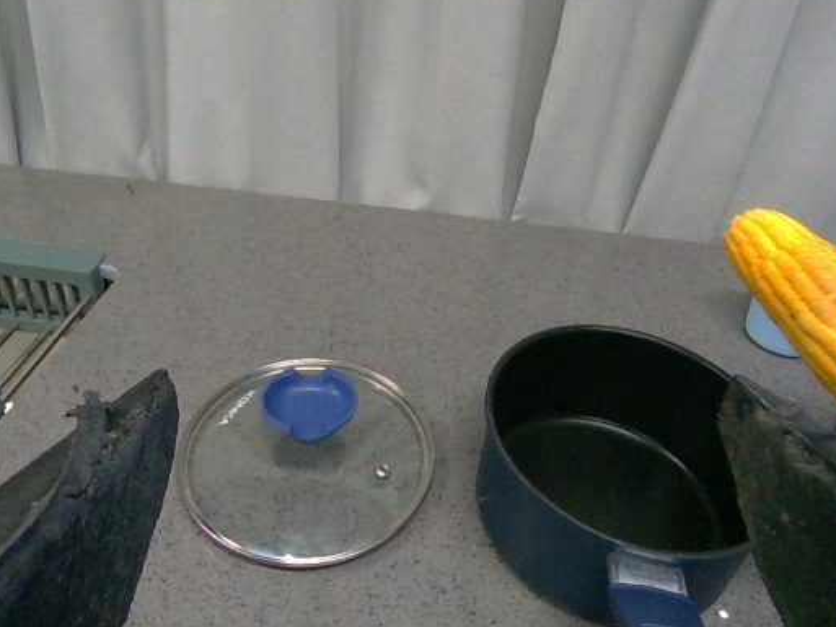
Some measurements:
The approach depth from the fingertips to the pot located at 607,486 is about 8.7 inches.
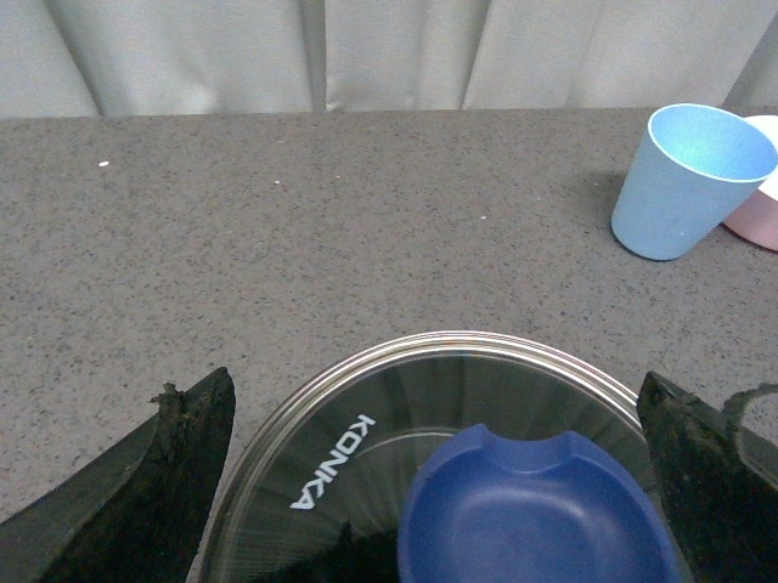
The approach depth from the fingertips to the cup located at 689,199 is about 7.8 inches.
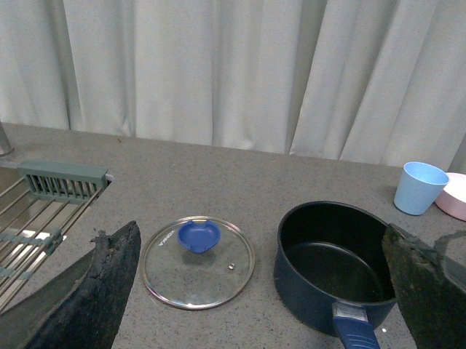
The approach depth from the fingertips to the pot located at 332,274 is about 8.6 inches.
